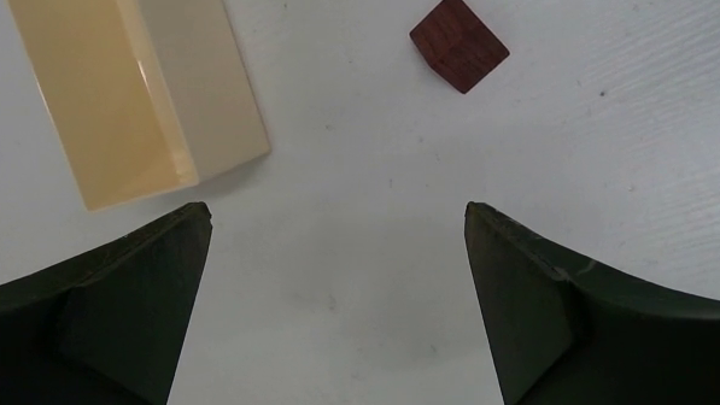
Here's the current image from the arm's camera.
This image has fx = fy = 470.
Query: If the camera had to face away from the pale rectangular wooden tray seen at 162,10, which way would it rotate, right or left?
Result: Right.
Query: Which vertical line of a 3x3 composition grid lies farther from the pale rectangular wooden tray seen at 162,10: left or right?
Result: Right.
